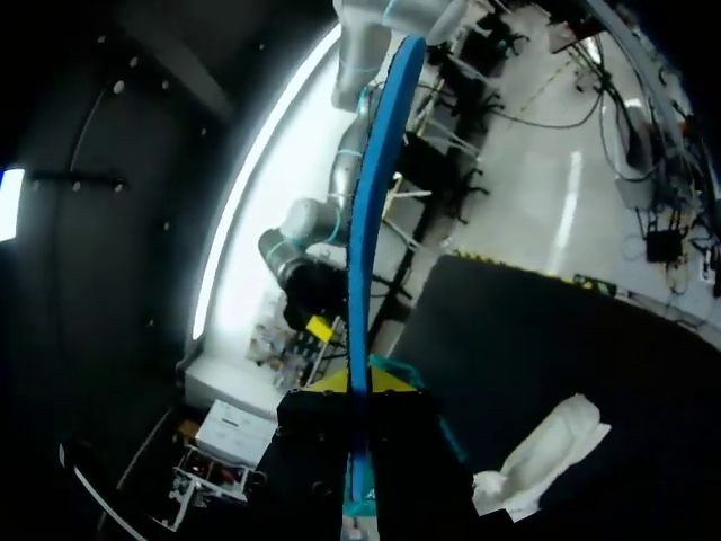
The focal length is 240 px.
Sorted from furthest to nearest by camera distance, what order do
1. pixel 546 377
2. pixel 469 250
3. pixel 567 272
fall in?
pixel 469 250
pixel 567 272
pixel 546 377

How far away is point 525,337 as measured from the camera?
37.4 centimetres

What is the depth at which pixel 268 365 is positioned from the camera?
3277 mm

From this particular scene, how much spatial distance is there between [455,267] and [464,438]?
1.710ft

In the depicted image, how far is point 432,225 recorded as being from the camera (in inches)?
116.58

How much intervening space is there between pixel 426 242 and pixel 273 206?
205.3 cm

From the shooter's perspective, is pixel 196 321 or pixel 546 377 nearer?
pixel 546 377

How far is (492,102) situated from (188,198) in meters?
4.167

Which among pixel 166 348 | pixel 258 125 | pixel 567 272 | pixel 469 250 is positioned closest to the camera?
pixel 567 272

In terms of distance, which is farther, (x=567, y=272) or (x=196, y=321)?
(x=196, y=321)

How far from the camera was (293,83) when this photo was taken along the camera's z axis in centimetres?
220.3

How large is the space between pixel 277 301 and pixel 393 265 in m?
1.651

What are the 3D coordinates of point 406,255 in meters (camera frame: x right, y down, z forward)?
(0.584, -0.296, 3.156)

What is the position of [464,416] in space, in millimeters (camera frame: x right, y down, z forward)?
(225, 307, 425)

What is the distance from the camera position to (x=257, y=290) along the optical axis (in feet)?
10.059

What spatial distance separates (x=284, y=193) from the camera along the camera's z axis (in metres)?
2.850

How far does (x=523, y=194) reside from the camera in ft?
4.779

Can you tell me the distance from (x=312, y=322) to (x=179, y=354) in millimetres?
3920

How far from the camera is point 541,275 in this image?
387 mm

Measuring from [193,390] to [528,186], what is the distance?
4.730m

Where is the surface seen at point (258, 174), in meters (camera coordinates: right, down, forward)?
(-1.400, -1.389, 2.773)

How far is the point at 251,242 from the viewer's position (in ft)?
9.640

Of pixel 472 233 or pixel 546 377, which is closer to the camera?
pixel 546 377
